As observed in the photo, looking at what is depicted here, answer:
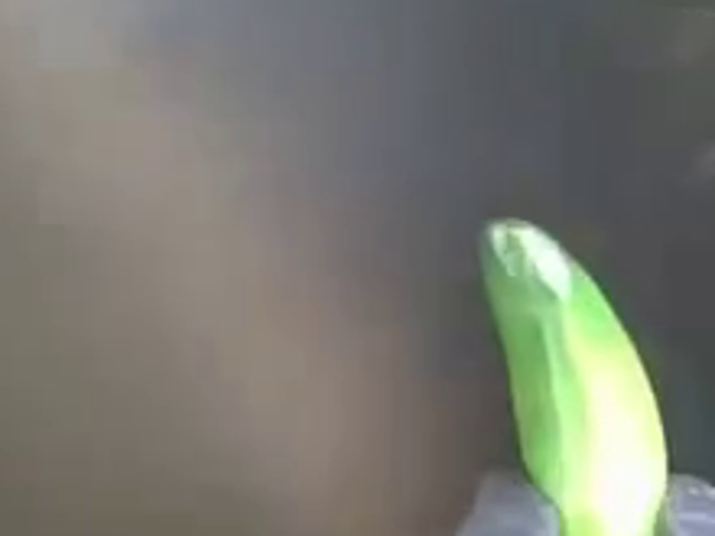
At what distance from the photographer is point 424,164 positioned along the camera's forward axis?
0.434ft

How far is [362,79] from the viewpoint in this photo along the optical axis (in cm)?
13.7

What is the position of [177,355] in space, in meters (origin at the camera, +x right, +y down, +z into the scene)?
(-0.021, 0.011, 0.132)

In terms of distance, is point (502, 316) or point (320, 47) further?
point (320, 47)

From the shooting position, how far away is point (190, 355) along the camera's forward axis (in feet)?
0.432

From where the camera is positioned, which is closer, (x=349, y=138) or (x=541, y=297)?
(x=541, y=297)

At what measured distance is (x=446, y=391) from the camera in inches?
4.91

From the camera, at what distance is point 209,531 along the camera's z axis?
12.6 centimetres

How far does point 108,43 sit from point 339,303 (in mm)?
46

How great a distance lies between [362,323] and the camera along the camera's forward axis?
0.129 m

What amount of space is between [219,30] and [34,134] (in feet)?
0.088

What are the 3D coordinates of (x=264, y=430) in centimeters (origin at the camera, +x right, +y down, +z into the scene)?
(-1.0, 1.9, 12.8)

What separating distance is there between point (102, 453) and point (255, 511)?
20 millimetres

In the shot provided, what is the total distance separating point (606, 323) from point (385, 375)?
0.092ft

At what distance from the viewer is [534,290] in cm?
11.6

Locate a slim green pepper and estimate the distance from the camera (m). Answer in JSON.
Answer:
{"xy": [576, 459], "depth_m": 0.101}

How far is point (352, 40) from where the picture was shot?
0.453 feet

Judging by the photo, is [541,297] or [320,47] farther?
[320,47]
